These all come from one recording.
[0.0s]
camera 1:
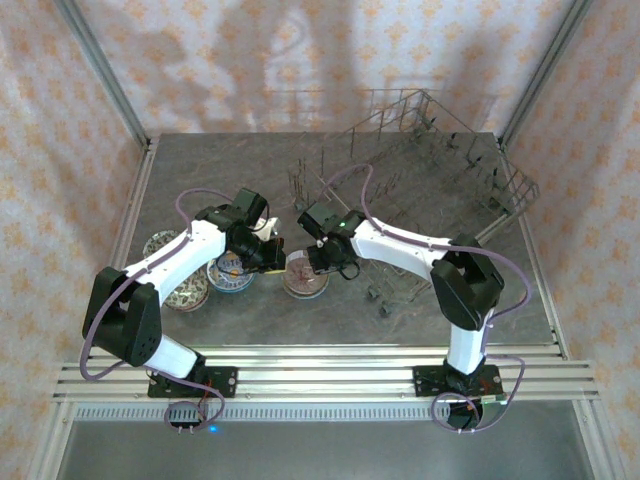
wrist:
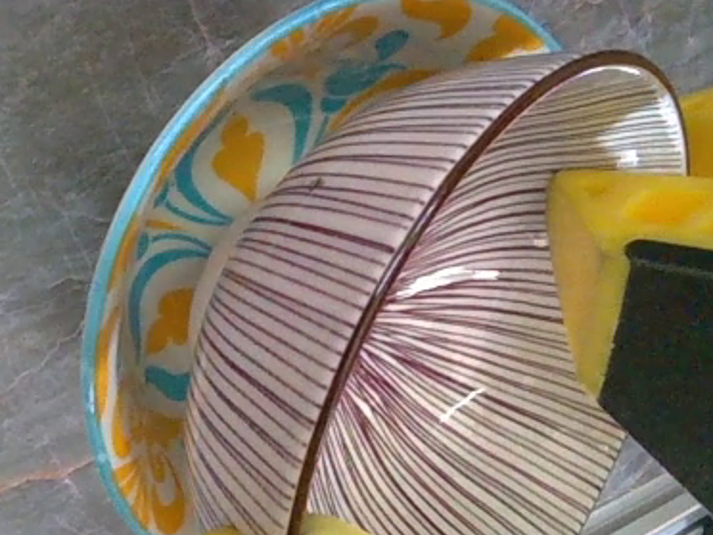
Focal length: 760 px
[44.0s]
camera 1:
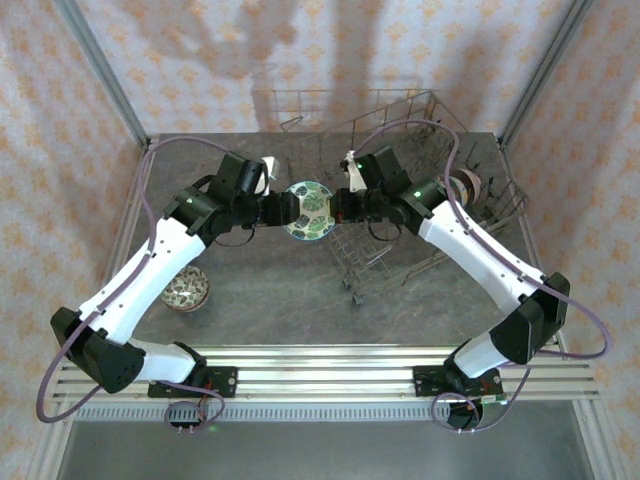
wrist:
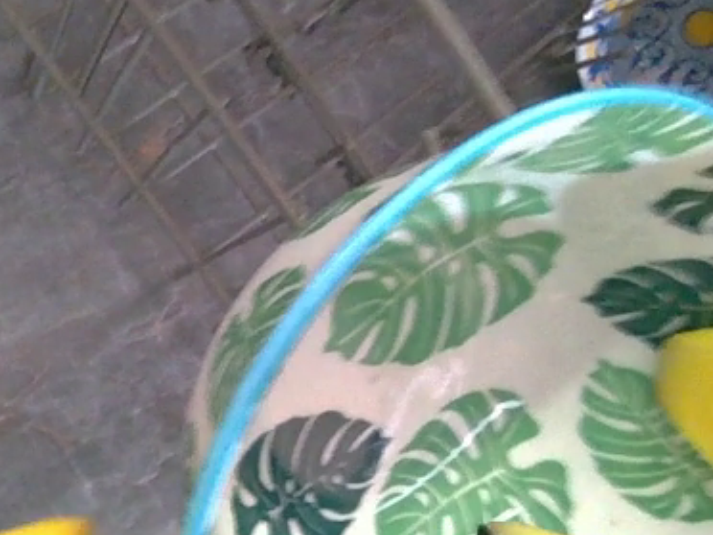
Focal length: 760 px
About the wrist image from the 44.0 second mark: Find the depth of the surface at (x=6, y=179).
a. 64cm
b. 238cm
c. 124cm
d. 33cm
d.
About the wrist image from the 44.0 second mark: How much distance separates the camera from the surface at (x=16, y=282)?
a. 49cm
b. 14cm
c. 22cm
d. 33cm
d.
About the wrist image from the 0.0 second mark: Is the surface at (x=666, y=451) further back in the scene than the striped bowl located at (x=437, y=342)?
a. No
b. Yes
a.
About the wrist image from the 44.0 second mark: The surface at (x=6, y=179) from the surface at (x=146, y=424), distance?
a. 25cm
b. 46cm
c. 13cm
c.
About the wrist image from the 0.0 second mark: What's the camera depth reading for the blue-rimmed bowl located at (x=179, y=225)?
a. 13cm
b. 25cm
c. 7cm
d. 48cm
a.
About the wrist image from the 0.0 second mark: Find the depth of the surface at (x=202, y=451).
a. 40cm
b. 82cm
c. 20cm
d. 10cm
d.
